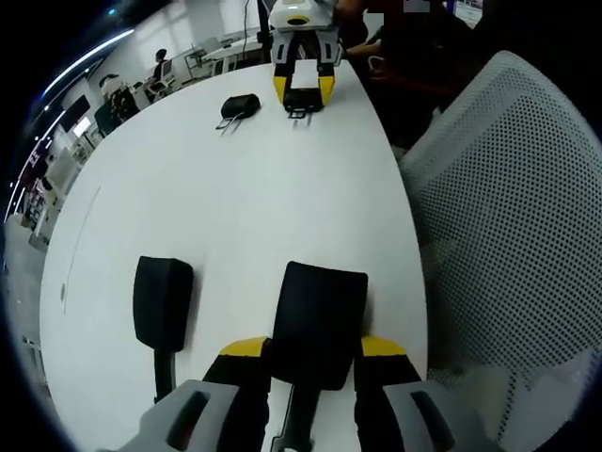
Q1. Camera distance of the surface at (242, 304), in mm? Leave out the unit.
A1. 137

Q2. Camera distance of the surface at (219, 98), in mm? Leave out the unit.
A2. 285

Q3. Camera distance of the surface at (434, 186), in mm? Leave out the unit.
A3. 151

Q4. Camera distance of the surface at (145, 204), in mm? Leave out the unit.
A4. 185

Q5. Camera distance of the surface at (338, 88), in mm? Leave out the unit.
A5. 271

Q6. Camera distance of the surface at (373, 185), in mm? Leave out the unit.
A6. 176

